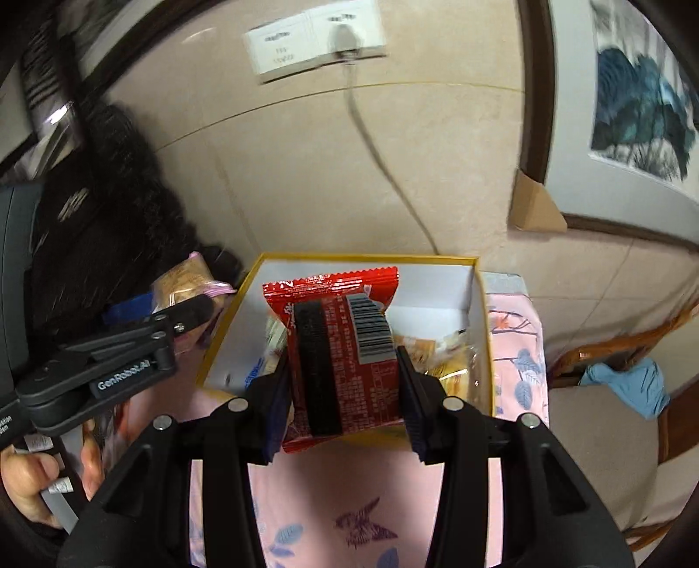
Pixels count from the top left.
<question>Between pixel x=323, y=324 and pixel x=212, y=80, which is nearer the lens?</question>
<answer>pixel x=323, y=324</answer>
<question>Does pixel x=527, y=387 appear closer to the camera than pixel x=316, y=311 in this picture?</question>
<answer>No</answer>
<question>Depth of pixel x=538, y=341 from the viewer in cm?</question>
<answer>33.1</answer>
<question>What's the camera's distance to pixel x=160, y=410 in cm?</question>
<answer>36.2</answer>
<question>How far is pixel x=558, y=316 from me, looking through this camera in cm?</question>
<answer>49.3</answer>
